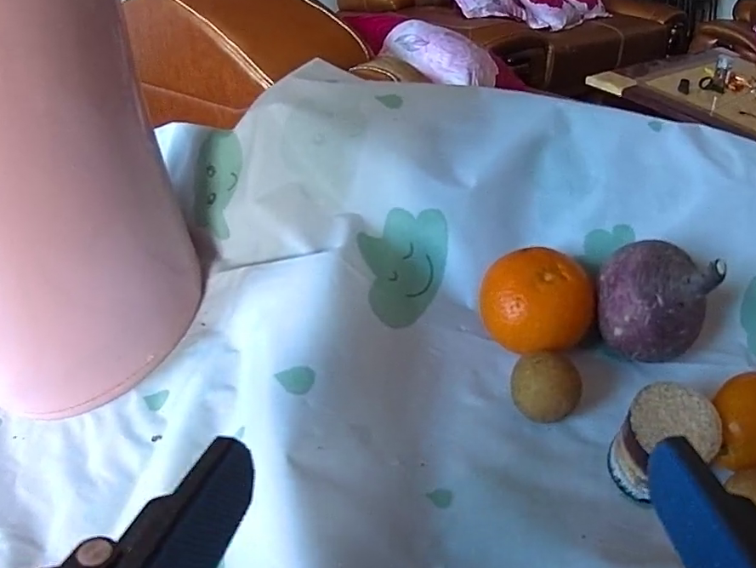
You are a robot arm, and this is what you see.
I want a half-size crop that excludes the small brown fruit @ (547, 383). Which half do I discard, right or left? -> right
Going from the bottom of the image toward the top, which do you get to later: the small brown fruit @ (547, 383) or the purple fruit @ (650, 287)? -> the purple fruit
